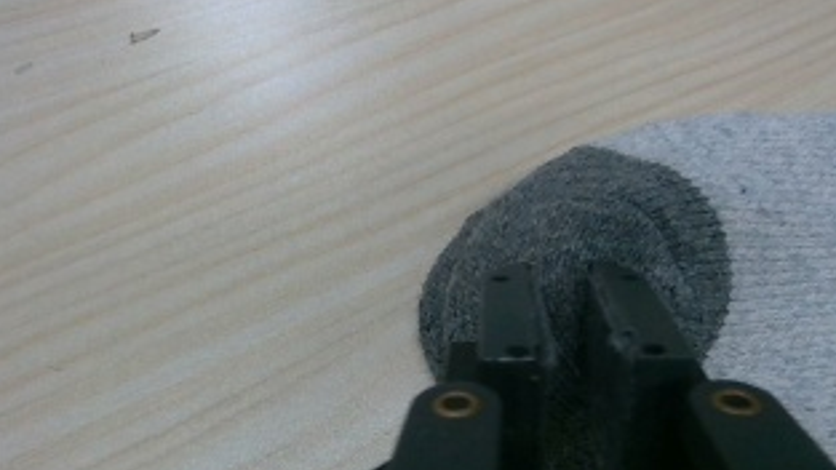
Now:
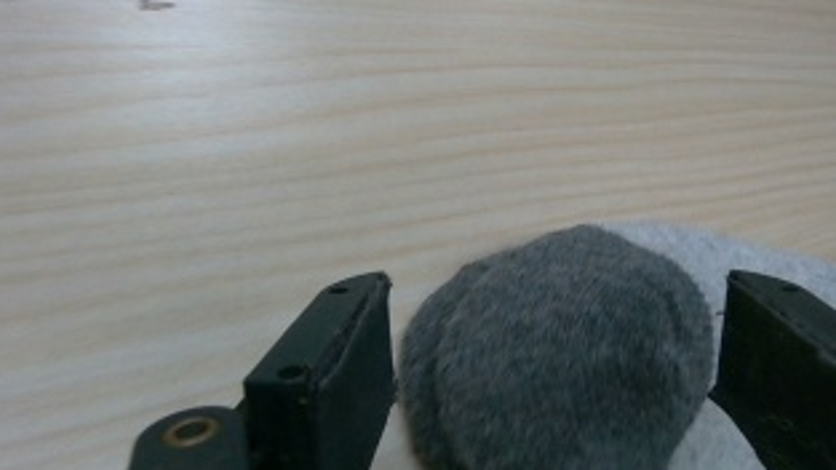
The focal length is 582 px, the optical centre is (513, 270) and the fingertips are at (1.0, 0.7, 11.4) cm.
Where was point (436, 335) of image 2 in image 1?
[441, 301]
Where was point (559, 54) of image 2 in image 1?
out of view
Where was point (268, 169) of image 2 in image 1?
[270, 166]
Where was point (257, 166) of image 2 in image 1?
[259, 166]
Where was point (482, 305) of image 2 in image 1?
[472, 265]
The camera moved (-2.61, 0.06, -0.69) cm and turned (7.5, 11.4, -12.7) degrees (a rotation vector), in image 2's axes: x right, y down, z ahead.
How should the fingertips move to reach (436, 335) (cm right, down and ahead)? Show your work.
Match in image 1: (441, 301)
Lens distortion: small
With the camera's turn undone = (441, 301) rotated by (-7.5, -11.4, 12.7) degrees = (303, 350)
Shift in x = 303 − 436 = -133 px
Pixels from centre = 303 − 513 = -210 px
Depth = (focal length × move right − pixels from centre × move ahead) / shift = (582 × (-2.61) − (-210) × (-0.69)) / (-133) = (-1519.02 − 144.9) / (-133) = -1663.92 / (-133) = 12.5 cm
Right of the camera = (x − centre x) × depth / focal length = (436 − 513) × 12.5 / 582 = -1.7 cm
Down from the camera = (y − centre y) × depth / focal length = (335 − 270) × 12.5 / 582 = 1.4 cm
Offset = (right, down, depth) − fingertips = (-1.7, 1.4, 12.5) − (1.0, 0.7, 11.4) = (-2.7, 0.7, 1.1) cm
Between the fingers? maybe
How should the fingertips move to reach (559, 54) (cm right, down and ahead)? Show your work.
Match in image 1: out of view, so can't triangulate
Estimated depth ≈ 22.4 cm
Right of the camera = (x − centre x) × depth / focal length = (559 − 513) × 22.4 / 582 = 1.8 cm
Down from the camera = (y − centre y) × depth / focal length = (54 − 270) × 22.4 / 582 = -8.3 cm
Offset = (right, down, depth) − fingertips = (1.8, -8.3, 22.4) − (1.0, 0.7, 11.4) = (0.8, -9.0, 11.0) cm
Between the fingers? no
